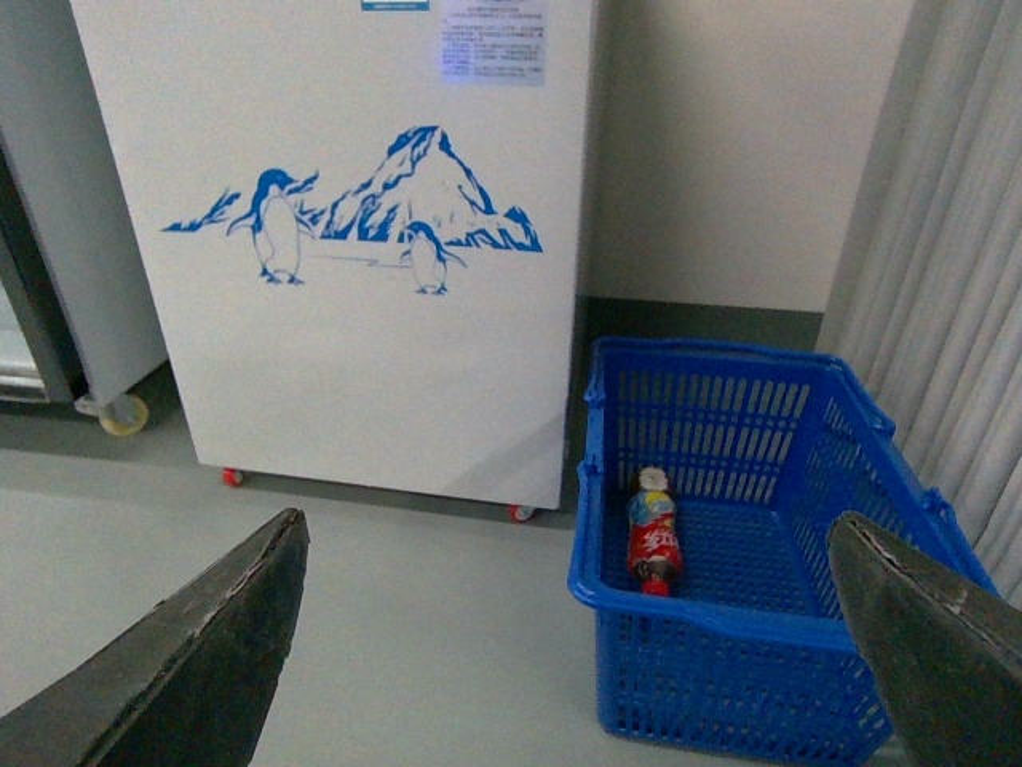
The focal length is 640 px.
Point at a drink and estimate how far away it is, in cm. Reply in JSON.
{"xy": [653, 532], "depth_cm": 79.6}
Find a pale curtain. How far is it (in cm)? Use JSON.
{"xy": [958, 272], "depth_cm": 68.2}
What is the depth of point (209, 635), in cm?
7.3
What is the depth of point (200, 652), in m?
0.071
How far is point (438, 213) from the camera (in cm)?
65.5
